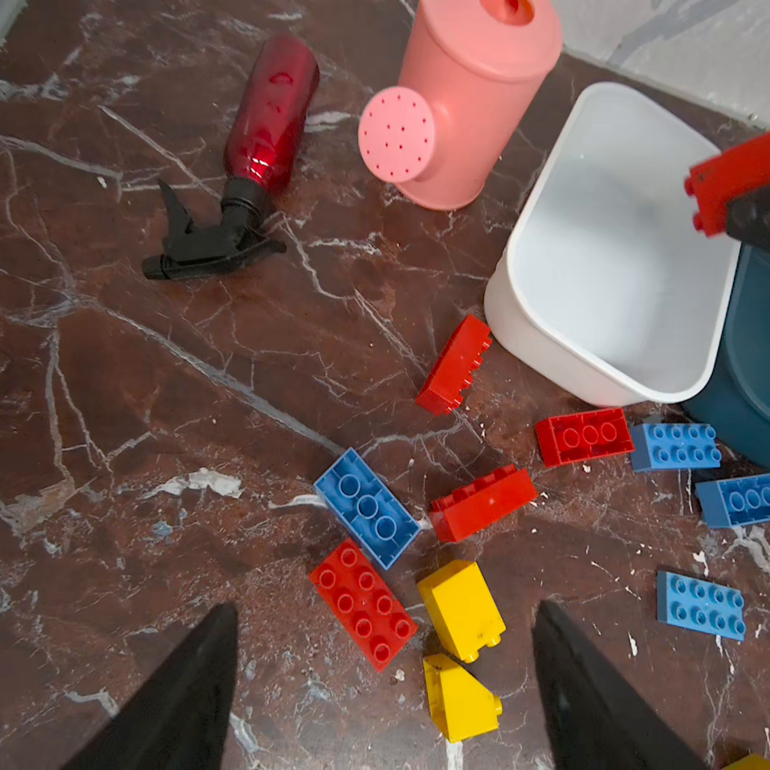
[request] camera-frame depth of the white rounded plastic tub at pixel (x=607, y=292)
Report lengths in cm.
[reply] 37.5 cm, roughly.
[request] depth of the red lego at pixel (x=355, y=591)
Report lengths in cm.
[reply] 24.9 cm, roughly.
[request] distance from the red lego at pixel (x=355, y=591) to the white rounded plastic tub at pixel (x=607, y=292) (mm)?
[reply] roughly 307 mm
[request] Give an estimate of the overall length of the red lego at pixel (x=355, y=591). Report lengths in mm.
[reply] It comes to about 63 mm.
